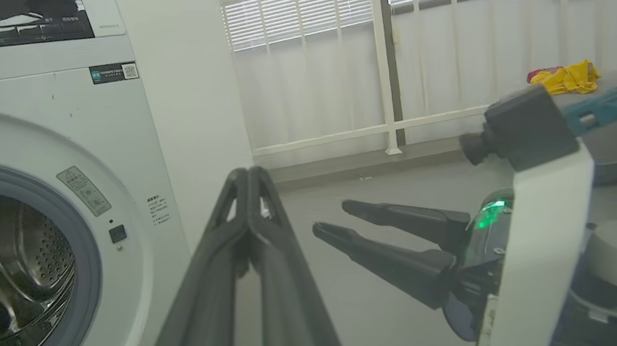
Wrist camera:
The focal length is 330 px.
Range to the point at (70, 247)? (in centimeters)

Roughly 42.6 cm.

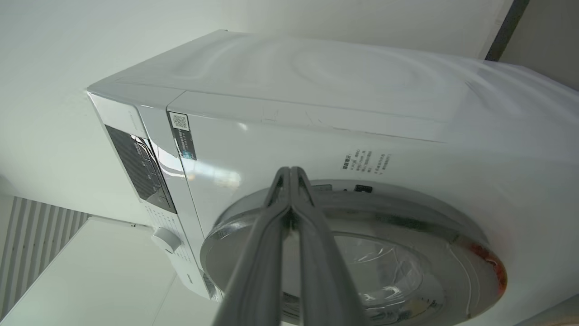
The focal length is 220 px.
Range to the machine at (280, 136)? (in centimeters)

Roughly 24.7 cm.

